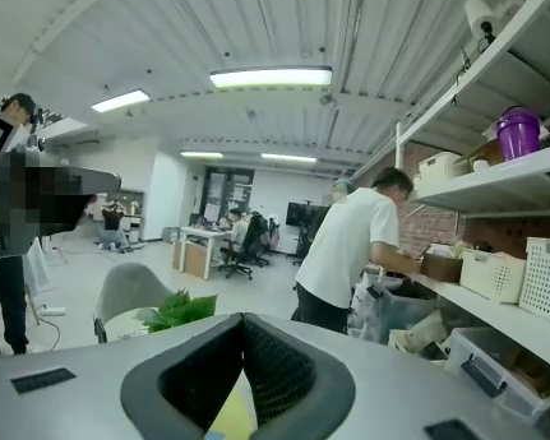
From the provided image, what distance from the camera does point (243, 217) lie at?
3.620m

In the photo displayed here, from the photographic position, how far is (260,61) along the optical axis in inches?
72.57

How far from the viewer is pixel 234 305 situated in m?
2.317

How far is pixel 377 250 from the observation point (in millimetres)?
822

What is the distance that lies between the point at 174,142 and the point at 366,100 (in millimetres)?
4515

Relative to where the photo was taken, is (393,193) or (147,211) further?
(147,211)

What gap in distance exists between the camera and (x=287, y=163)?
16.765 feet

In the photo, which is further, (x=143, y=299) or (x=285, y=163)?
(x=285, y=163)

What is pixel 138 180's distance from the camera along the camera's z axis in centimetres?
395.8

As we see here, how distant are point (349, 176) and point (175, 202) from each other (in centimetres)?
490.0

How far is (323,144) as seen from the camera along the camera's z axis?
4.121 meters

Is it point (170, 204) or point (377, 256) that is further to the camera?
point (170, 204)

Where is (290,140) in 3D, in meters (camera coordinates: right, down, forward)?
(0.368, -1.764, 4.159)

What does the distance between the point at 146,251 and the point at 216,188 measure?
2.520m

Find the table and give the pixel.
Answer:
(235, 422)

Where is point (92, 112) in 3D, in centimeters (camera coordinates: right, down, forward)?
(-374.4, -231.3, 265.8)

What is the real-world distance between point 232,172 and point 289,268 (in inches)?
117.63

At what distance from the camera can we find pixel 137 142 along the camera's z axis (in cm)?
396.7
